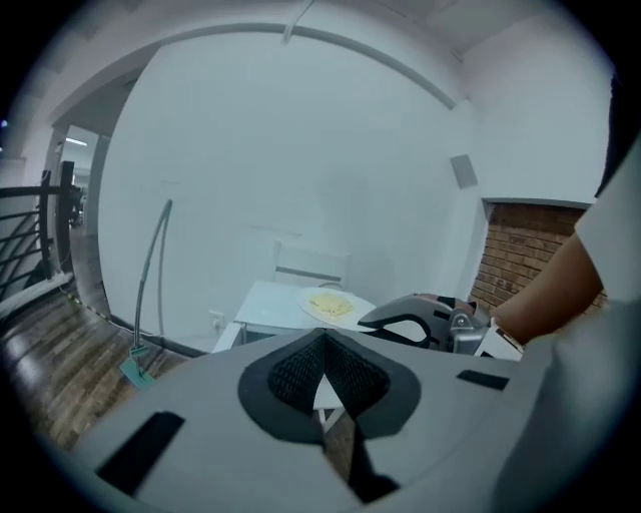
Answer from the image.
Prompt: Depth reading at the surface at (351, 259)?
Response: 724 millimetres

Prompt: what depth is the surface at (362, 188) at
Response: 659 millimetres

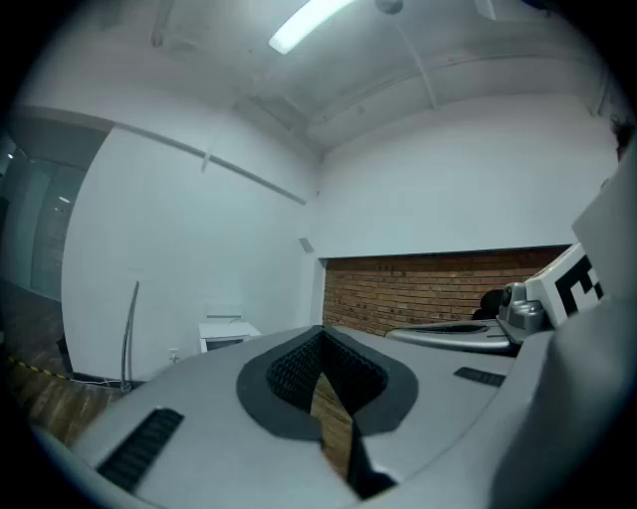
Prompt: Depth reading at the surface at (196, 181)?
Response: 994 millimetres

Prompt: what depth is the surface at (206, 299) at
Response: 1048 millimetres

